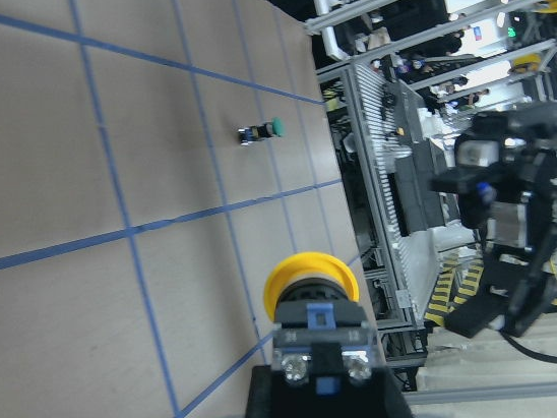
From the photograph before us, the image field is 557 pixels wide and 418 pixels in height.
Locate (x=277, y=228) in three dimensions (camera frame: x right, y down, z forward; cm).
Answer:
(-0.1, 4.0, 96.5)

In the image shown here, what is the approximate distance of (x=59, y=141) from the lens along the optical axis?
51.4cm

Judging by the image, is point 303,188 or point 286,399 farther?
point 303,188

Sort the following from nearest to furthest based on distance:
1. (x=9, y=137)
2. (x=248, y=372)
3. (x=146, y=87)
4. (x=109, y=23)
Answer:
(x=9, y=137), (x=109, y=23), (x=146, y=87), (x=248, y=372)

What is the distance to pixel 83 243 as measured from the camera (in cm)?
51.3

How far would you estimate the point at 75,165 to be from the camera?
527mm

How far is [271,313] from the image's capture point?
182 millimetres

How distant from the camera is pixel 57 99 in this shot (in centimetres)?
52.5

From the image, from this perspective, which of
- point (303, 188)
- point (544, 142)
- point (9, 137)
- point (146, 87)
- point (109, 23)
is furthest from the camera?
point (303, 188)

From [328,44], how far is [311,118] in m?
0.71

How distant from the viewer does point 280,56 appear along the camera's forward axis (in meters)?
1.20

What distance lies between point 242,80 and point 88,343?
0.64 m

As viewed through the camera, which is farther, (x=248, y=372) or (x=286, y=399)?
(x=248, y=372)

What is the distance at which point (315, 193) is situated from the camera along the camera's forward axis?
121.5cm

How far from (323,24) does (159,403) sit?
1167 mm

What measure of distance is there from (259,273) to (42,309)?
1.465 ft

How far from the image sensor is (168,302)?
61.2cm

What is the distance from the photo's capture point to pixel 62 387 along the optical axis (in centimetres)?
44.9

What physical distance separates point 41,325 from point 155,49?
442 millimetres

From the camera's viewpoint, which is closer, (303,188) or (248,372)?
(248,372)

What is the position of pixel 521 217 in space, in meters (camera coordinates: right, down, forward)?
(0.156, 0.005, 0.300)

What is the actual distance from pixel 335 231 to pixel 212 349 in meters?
0.68

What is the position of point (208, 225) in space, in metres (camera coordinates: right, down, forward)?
(-0.109, 0.026, 0.739)
